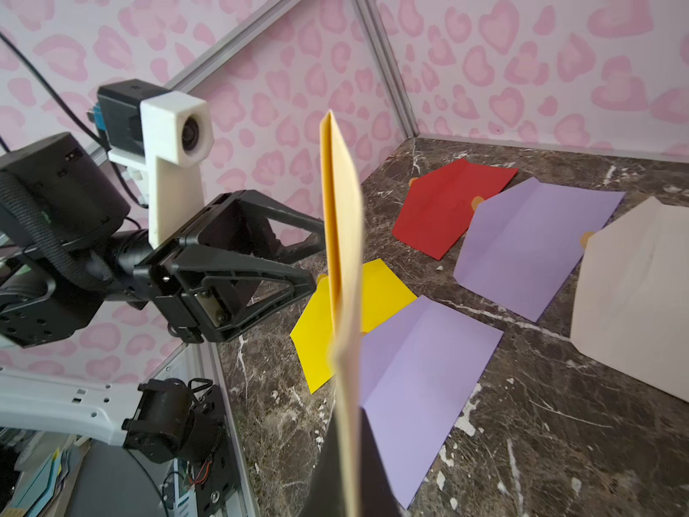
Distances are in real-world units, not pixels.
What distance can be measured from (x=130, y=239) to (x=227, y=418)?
1.324 ft

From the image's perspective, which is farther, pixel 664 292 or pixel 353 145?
pixel 353 145

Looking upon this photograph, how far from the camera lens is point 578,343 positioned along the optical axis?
0.312 metres

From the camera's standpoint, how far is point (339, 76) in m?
0.697

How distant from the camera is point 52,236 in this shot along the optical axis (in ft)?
0.629

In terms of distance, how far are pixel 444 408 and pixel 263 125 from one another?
0.625 metres

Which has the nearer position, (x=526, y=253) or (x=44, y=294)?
(x=44, y=294)

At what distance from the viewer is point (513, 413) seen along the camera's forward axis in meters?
0.309

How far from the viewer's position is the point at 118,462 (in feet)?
1.892

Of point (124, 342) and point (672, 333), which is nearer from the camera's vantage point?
point (672, 333)

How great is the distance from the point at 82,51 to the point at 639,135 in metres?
0.892

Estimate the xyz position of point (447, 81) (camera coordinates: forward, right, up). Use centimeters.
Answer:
(64.0, 22.8, 36.6)

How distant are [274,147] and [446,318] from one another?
20.68 inches

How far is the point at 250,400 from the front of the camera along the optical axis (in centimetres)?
51.3

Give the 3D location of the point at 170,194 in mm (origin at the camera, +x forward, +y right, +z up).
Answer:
(182, -109, 38)

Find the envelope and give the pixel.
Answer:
[341, 250]

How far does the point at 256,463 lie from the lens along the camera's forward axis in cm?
43.0

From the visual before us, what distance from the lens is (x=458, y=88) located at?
62.6 centimetres
